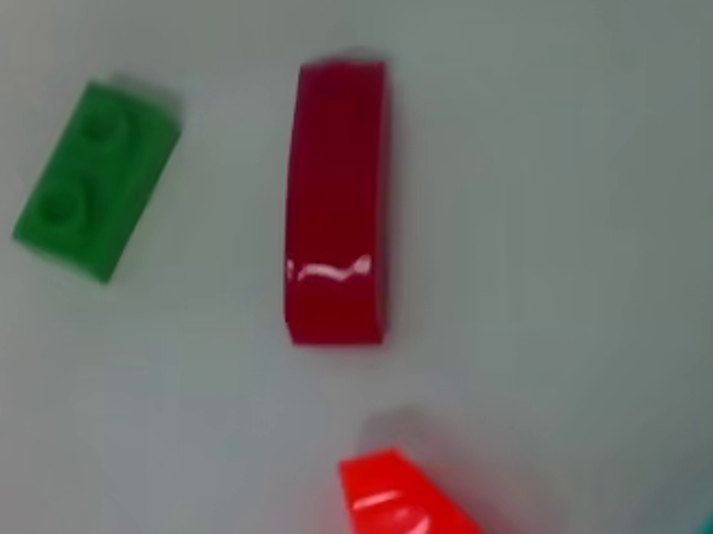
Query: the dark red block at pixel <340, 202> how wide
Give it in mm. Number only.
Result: 17
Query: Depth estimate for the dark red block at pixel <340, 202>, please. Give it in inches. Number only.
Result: 8.5
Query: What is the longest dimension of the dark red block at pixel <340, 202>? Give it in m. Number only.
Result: 0.050
